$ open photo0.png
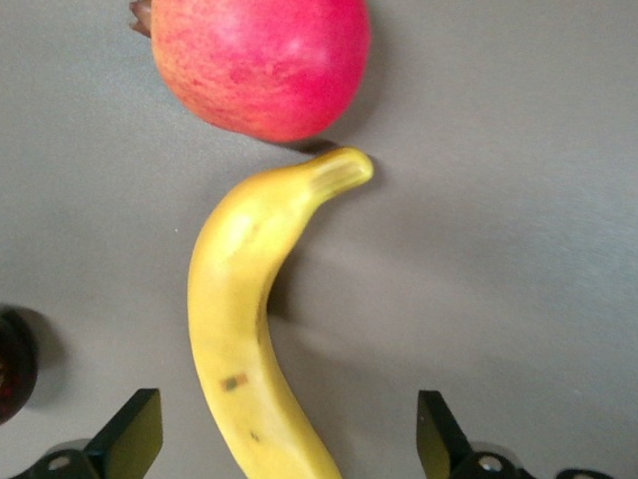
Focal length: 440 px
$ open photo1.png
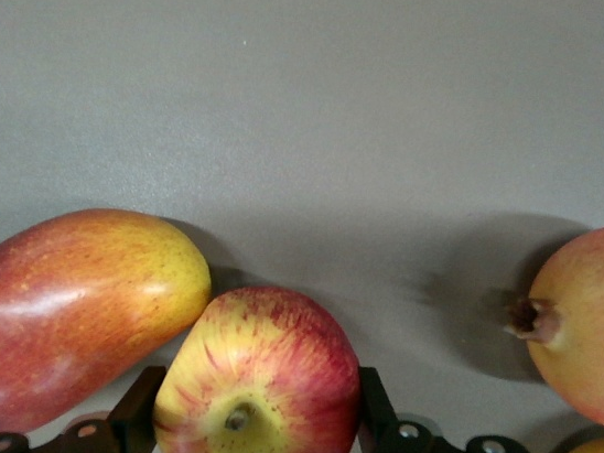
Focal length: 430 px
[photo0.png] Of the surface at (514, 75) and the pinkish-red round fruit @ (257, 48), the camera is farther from the surface at (514, 75).
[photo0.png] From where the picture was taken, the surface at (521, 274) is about 201 mm away.
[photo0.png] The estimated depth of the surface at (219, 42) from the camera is 131 mm.
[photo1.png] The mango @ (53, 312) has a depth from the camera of 132 mm.
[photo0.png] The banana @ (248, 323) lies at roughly 186 mm from the camera.
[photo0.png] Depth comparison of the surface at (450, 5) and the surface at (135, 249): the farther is the surface at (135, 249).
